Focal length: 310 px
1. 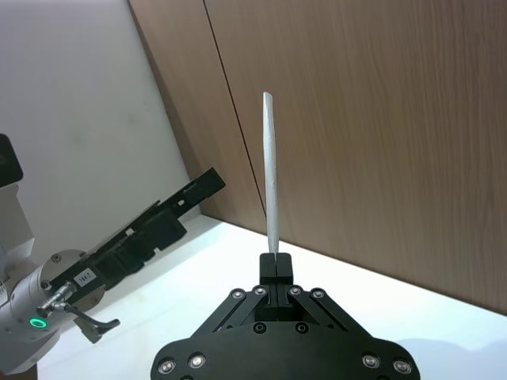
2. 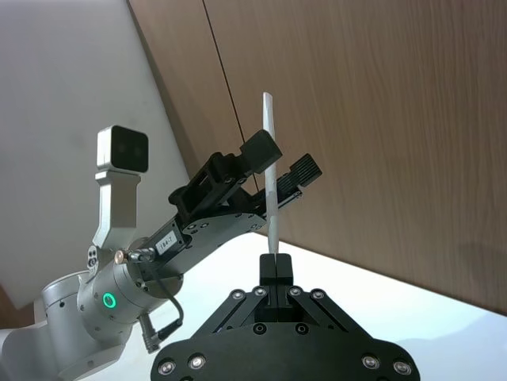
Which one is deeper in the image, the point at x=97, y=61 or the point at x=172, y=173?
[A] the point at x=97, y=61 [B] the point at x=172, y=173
B

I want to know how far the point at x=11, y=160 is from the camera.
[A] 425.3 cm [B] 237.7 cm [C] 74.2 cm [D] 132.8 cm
C

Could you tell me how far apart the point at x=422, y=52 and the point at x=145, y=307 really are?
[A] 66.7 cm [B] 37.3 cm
B

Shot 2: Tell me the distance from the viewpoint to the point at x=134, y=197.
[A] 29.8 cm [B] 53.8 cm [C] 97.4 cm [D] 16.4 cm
A

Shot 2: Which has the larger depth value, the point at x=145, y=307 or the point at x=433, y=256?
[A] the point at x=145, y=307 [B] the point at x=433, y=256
B

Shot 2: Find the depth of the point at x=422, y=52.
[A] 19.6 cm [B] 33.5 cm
B

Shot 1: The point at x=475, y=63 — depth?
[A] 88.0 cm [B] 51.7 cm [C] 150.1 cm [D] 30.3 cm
D

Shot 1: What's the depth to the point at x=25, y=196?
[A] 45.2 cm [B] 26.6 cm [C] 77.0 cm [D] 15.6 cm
C

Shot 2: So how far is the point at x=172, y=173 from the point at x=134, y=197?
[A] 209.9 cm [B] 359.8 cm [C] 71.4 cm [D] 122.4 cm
C

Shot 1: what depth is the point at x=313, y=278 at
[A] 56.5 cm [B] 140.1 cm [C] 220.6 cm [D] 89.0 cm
A

